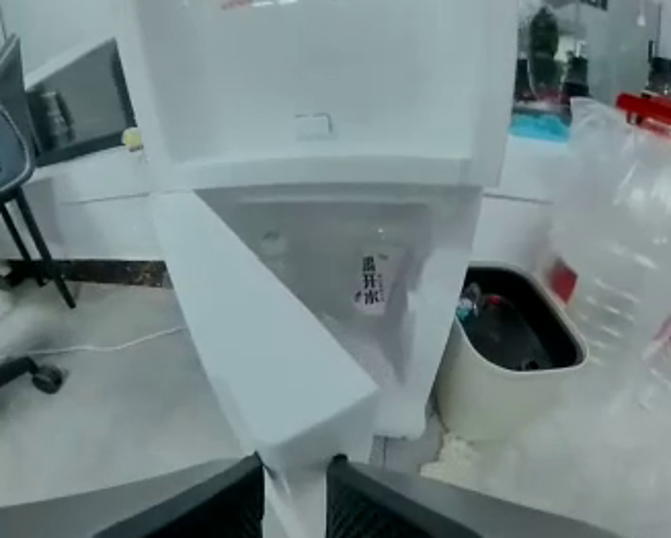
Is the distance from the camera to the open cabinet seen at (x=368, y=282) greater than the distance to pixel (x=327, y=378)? yes
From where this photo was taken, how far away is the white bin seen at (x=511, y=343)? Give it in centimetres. 45.0 cm
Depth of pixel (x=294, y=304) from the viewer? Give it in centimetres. 12.8 cm
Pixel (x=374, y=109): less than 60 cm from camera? yes
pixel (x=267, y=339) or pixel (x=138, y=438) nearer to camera pixel (x=267, y=339)
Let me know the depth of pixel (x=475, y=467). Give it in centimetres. 40.1 cm
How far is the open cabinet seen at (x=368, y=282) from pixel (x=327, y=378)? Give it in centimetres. 35.0 cm
